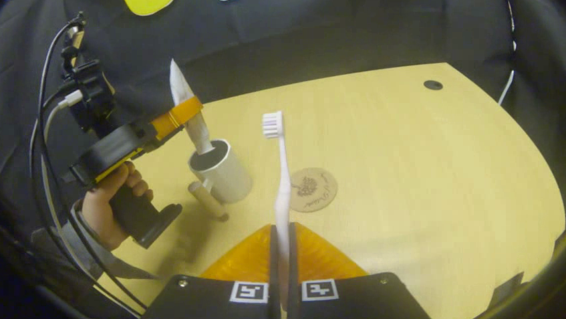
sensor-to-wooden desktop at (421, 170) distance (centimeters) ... 29.6
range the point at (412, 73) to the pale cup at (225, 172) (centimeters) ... 59.4
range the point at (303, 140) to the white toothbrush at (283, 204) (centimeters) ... 30.5
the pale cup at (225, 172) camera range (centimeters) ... 31.6
